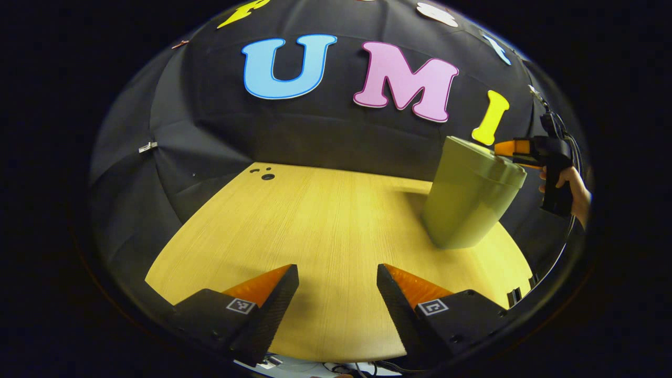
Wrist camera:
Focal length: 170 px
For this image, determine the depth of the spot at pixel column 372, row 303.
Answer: 24.1 cm
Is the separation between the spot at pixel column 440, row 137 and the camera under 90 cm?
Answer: yes
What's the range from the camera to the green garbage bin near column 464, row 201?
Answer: 27.6 cm
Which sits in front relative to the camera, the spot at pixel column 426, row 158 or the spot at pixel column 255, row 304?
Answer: the spot at pixel column 255, row 304
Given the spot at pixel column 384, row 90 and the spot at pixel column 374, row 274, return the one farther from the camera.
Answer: the spot at pixel column 384, row 90
